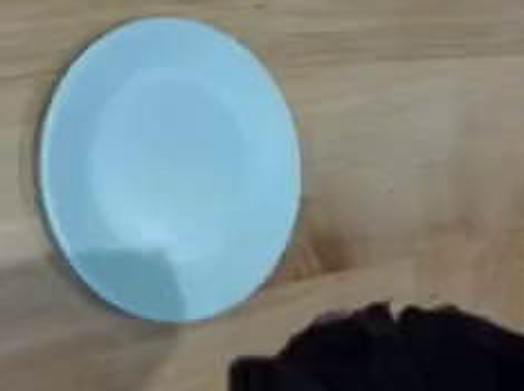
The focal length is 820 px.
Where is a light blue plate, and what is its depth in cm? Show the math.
Position in the image: (172, 142)
Edge pixels: (170, 19), (170, 320)
Span in pixels = 320 - 19 = 301 px
Physical span ≈ 11.4 cm
Depth = focal length · physical span / span in pixels = 820 · 11.4 / 301 = 31.1 cm
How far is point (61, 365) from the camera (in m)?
0.299
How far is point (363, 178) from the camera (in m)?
0.376
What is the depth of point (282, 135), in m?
0.340
